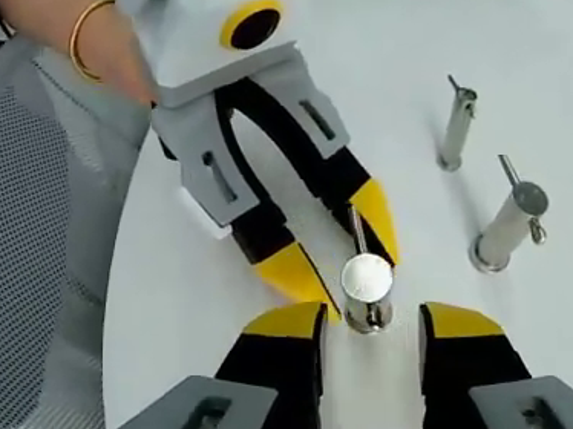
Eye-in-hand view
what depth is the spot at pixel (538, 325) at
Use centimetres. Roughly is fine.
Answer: 14
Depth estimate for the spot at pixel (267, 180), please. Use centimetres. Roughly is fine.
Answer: 23
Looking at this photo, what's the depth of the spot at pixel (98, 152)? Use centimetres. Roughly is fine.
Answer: 30
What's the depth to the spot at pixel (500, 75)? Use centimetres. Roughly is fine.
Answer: 25
